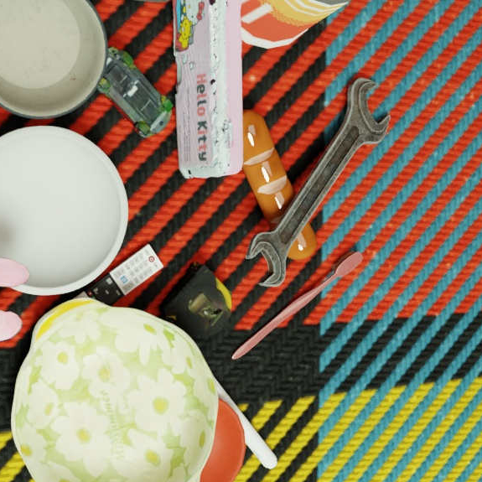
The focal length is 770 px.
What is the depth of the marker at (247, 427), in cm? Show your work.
Edges: (214, 385), (276, 465)
Actual span across the line of sight: about 10.8 cm
Span in the image = sqrt((276 - 214)^2 + (465 - 385)^2) = 101 px
Distance from the camera = focal length * actual span / span in the image = 770 * 10.8 / 101 = 82.3 cm
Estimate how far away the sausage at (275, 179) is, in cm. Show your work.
Edges: (243, 111), (307, 257)
Actual span across the line of sight: about 16.3 cm
Span in the image = sqrt((307 - 243)^2 + (257 - 111)^2) = 159 px
Distance from the camera = focal length * actual span / span in the image = 770 * 16.3 / 159 = 78.9 cm
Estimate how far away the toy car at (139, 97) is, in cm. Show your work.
Edges: (106, 53), (169, 120)
Actual span across the line of sight: about 8.6 cm
Span in the image = sqrt((169 - 106)^2 + (120 - 53)^2) = 92 px
Distance from the camera = focal length * actual span / span in the image = 770 * 8.6 / 92 = 72.0 cm
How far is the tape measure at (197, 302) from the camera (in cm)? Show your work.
Edges: (206, 265), (165, 319)
Actual span across the line of sight: about 6.8 cm
Span in the image = sqrt((206 - 165)^2 + (319 - 265)^2) = 68 px
Distance from the camera = focal length * actual span / span in the image = 770 * 6.8 / 68 = 77.0 cm
